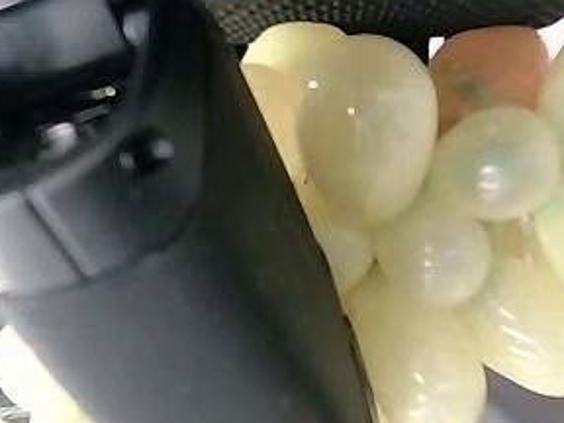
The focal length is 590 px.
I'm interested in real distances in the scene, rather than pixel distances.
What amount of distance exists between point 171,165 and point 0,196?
1.4 centimetres

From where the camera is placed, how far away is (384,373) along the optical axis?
0.09 metres

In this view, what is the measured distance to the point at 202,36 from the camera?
56 mm

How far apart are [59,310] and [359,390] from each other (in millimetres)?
43

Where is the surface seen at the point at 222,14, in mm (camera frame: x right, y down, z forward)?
(-8, -27, 82)

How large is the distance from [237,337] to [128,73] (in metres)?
0.03

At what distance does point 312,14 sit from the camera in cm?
8.2

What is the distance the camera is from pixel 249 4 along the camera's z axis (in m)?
0.08

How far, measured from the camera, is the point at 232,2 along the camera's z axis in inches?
3.04

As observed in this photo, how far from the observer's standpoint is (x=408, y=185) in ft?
0.28

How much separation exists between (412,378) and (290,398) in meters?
0.03

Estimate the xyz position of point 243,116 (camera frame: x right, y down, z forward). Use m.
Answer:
(-0.004, -0.010, 0.061)

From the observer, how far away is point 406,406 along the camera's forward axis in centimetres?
9.3

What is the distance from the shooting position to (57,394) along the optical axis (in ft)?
0.30

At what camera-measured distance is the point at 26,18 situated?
0.06 metres

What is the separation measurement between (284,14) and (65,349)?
53 millimetres

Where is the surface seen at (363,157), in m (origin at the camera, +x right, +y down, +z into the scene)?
(0.012, -0.008, 0.082)
